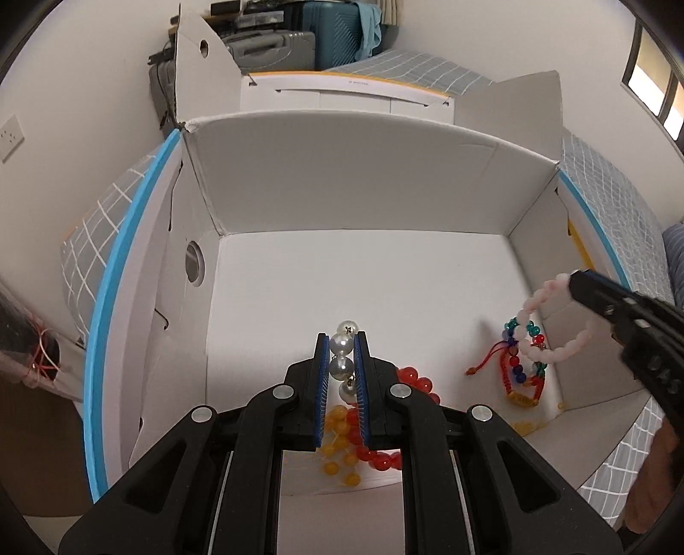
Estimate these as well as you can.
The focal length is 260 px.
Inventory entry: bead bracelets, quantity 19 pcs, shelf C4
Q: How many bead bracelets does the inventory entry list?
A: The entry lists 19 pcs of bead bracelets.
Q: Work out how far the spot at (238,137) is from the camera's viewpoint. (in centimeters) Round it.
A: 15 cm
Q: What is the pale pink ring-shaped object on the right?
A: It is a bracelet made of pale pink round beads.
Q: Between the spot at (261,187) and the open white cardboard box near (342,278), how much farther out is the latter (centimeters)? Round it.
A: 3 cm
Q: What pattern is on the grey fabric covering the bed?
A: It has a grid of white lines on grey.
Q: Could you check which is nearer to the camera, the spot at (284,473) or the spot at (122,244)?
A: the spot at (122,244)
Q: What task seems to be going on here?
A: Grippers seem to be picking up or sorting beaded bracelets in a box.
